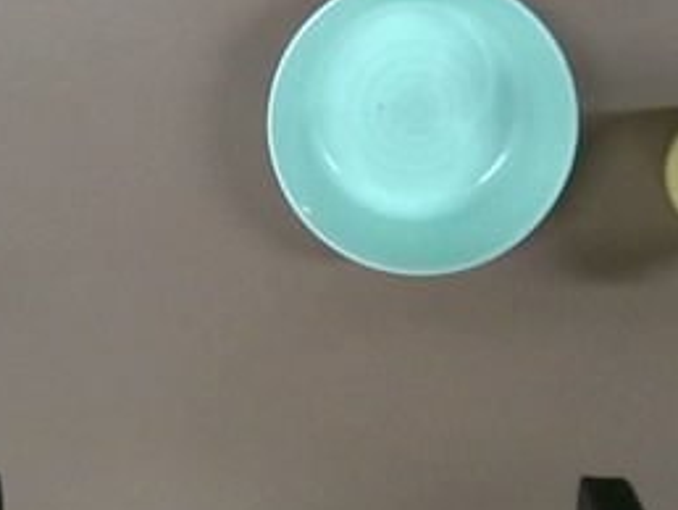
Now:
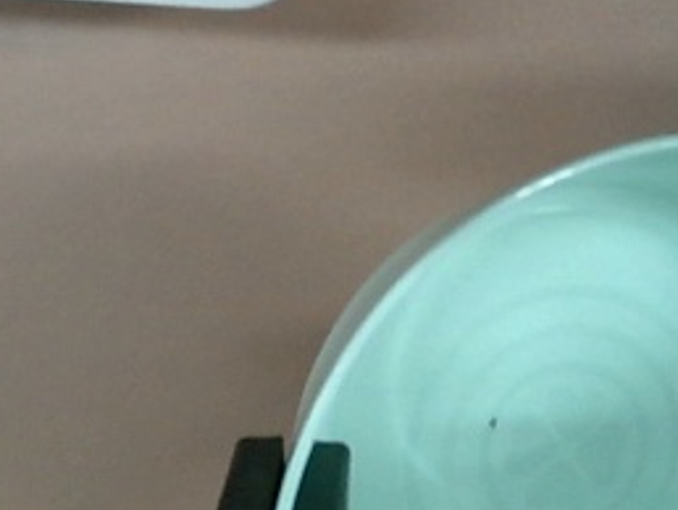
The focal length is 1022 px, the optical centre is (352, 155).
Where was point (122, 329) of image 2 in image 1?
[179, 158]
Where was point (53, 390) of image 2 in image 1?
[132, 200]
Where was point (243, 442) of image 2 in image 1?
on the gripper
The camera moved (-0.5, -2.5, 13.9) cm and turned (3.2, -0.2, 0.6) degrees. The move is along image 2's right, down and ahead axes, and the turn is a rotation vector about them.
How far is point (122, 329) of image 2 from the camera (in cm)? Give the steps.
In image 1: (179, 158)
Lens distortion: small
Corrected for the turn = (179, 158) rotated by (-3.2, 0.2, -0.6) degrees = (183, 217)
Parallax in y = 217 - 329 = -112 px
Pixels from centre = 217 - 155 = 62 px
Depth = (focal length * move down - pixels from centre * move ahead) / parallax = (1022 * (-2.5) - 62 * 13.9) / (-112) = (-2555 - 861.8) / (-112) = -3416.8 / (-112) = 30.5 cm
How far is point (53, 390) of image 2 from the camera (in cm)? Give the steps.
In image 1: (132, 200)
Lens distortion: small
Corrected for the turn = (132, 200) rotated by (-3.2, 0.2, -0.6) degrees = (136, 260)
Parallax in y = 260 - 390 = -130 px
Pixels from centre = 260 - 155 = 105 px
Depth = (focal length * move down - pixels from centre * move ahead) / parallax = (1022 * (-2.5) - 105 * 13.9) / (-130) = (-2555 - 1459.5) / (-130) = -4014.5 / (-130) = 30.9 cm
